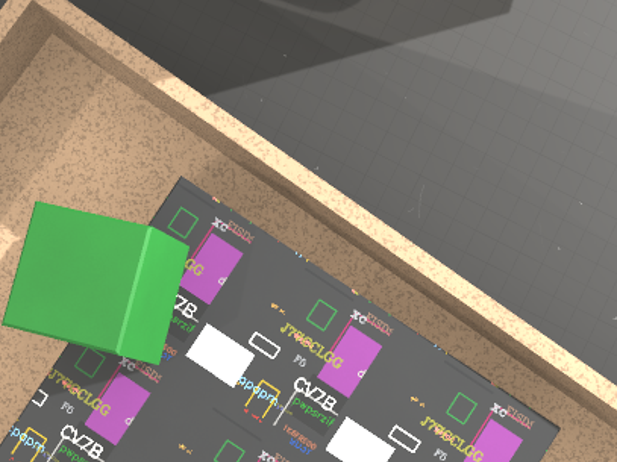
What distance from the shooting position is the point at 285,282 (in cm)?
58.5

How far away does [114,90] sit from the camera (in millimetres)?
640

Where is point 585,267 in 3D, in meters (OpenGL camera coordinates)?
(0.130, -0.017, -0.654)

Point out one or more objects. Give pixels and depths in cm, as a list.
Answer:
- cube [96, 282]: 53.4 cm

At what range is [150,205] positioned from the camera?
0.638m

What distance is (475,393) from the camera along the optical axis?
0.588 meters

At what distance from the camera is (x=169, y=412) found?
0.579 m

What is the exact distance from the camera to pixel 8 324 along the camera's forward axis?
0.539 m

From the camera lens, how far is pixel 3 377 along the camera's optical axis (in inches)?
24.77

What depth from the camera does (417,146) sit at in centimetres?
65.2
